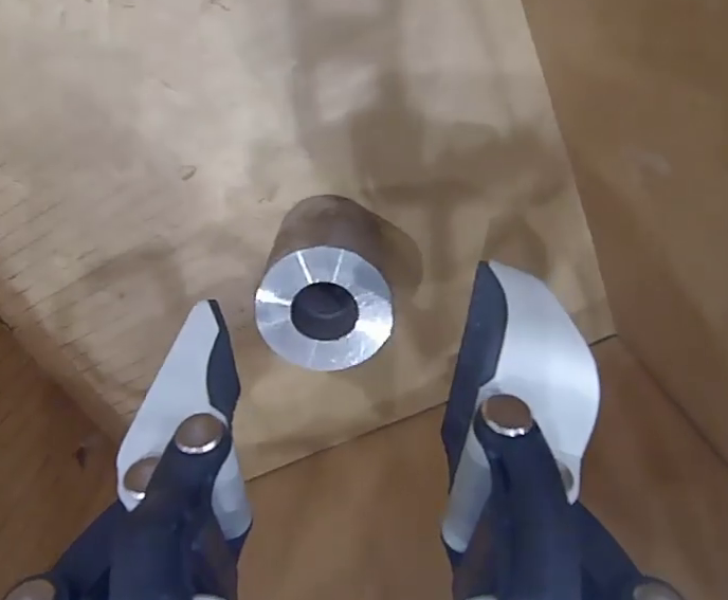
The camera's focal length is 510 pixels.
What's the distance to the spot at pixel (125, 333) from the camera position? (Unit: inches) Just the number. 8.1
How far is the spot at pixel (228, 464) from me, looking through this camera? (Unit: inches) Just the number. 3.5
distance from camera to the spot at pixel (103, 396)? (Unit: inches) Just the number. 8.7
Between the spot at pixel (103, 396) and the spot at pixel (260, 418), how far is it? (Unit: inches) Just the number. 2.6
